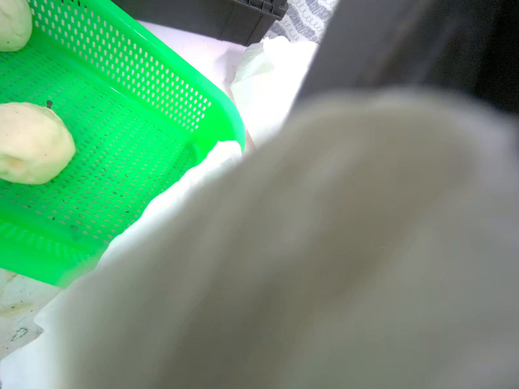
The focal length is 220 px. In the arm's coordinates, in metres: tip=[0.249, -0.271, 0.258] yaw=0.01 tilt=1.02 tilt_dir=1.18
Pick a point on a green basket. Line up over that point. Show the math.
Green basket: pixel (129, 84)
Going straight down, the gripper lands at: (168, 303)
Error right in the image ≈ -0.104 m
Error up in the image ≈ 0.267 m
Image right, in the arm's axes = (cos(yaw), sin(yaw)) = (cos(0.01), sin(0.01)) = (1.000, 0.010)
Image up, in the arm's axes = (-sin(yaw), cos(yaw)) = (-0.010, 1.000)
Move = error right · image right + error up · image up = -0.104 · (1.000, 0.010) + 0.267 · (-0.010, 1.000) = (-0.107, 0.266) m
Target = tip + move = (0.249, -0.271) + (-0.107, 0.266) = (0.142, -0.005) m
Distance to move = √((-0.107)² + 0.266²) = 0.287 m
Already lined up (within 0.02 m)? 0.287 ≥ 0.02, so no
